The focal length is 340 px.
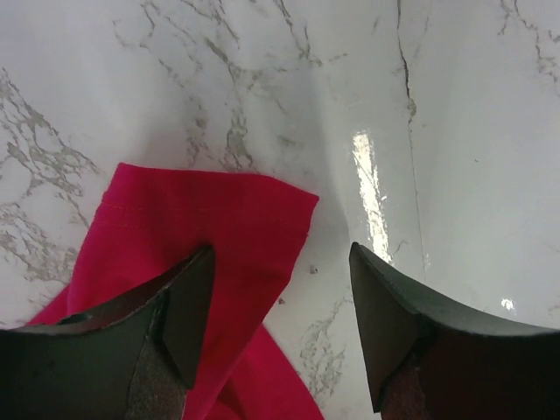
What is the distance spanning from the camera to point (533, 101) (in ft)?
0.456

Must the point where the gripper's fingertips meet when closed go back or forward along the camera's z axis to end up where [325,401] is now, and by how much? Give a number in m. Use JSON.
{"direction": "forward", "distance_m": 0.042}

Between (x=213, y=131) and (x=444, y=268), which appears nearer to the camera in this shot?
(x=213, y=131)

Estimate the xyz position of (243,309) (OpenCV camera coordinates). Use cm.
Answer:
(-1.9, 4.4, 15.4)

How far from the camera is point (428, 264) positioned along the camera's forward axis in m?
0.164

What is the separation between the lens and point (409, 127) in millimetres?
140

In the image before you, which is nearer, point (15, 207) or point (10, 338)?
point (10, 338)

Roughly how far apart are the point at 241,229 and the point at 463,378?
104 millimetres

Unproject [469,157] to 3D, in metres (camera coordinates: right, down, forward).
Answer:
(0.079, -0.023, 0.146)

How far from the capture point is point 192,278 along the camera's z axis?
11.3 centimetres

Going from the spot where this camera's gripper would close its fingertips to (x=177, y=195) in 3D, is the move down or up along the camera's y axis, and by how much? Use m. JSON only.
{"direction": "up", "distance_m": 0.025}

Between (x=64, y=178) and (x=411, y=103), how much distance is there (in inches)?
5.75

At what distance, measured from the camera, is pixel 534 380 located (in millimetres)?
44

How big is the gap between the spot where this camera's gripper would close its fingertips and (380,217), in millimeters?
47

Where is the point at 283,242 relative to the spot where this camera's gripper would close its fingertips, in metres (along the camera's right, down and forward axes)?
(0.001, -0.005, 0.002)

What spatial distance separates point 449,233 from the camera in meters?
0.158

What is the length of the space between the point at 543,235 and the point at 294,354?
0.135m

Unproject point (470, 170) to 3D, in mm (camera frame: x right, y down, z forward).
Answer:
(81, -18, 148)

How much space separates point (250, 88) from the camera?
5.22 inches

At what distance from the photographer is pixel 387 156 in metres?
0.144

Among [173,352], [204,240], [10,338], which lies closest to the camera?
[10,338]

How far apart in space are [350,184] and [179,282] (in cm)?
8.2

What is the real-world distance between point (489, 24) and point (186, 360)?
0.528 ft

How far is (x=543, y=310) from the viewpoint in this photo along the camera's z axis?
0.176 m

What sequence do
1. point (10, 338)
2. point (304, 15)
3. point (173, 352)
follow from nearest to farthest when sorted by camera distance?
point (10, 338)
point (173, 352)
point (304, 15)

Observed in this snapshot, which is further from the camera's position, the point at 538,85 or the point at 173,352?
the point at 538,85
